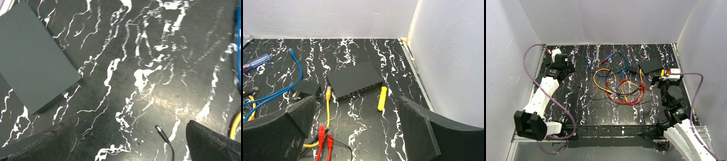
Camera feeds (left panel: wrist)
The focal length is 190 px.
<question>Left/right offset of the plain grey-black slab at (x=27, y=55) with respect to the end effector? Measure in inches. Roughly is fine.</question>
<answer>Left 7 in</answer>
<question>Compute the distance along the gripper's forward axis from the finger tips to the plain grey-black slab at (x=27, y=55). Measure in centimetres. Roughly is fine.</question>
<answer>17 cm</answer>
